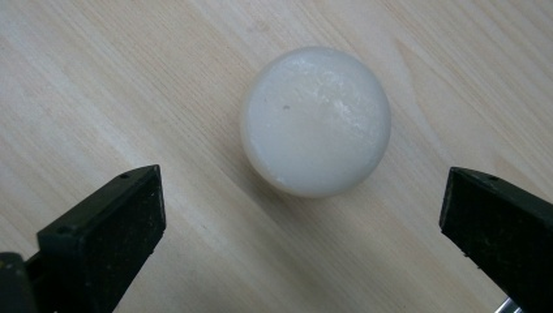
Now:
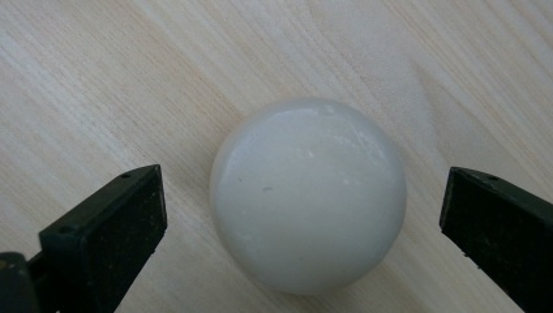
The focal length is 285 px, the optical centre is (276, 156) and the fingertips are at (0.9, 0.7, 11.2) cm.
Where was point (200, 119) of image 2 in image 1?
[226, 78]
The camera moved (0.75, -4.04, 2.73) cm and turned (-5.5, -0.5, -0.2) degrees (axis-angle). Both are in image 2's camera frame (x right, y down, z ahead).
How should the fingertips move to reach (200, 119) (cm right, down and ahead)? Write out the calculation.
Match in image 1: (226, 78)
Lens distortion: small
Corrected for the turn = (226, 78) rotated by (5.5, 0.5, 0.2) degrees = (227, 48)
Shift in y = 48 − 119 = -71 px
Pixels from centre = 48 − 156 = -108 px
Depth = (focal length × move down − pixels from centre × move ahead) / shift = (285 × (-4.04) − (-108) × 2.73) / (-71) = (-1151.4 − (-294.84)) / (-71) = -856.56 / (-71) = 12.1 cm
Right of the camera = (x − centre x) × depth / focal length = (200 − 276) × 12.1 / 285 = -3.2 cm
Down from the camera = (y − centre y) × depth / focal length = (119 − 156) × 12.1 / 285 = -1.6 cm
Offset = (right, down, depth) − fingertips = (-3.2, -1.6, 12.1) − (0.9, 0.7, 11.2) = (-4.1, -2.3, 0.9) cm
Between the fingers? no
